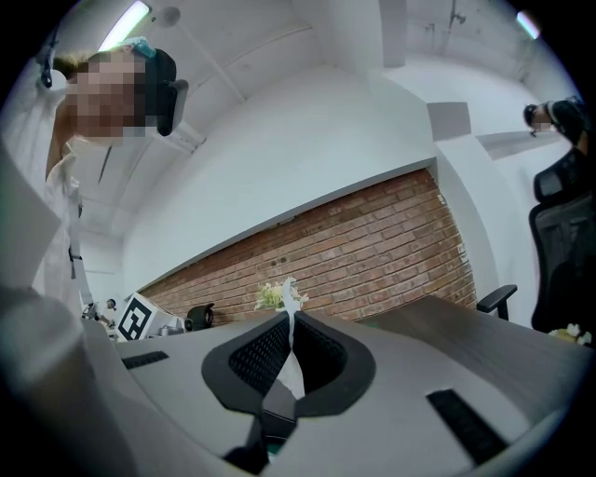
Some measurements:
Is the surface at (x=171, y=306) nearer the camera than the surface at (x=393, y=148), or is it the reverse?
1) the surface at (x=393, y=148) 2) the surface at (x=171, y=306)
1)
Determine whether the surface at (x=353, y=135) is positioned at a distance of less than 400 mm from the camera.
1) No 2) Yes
1)
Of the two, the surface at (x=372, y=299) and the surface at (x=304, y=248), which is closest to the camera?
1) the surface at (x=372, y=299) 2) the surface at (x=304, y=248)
1)
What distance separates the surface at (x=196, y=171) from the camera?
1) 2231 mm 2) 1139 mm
2)
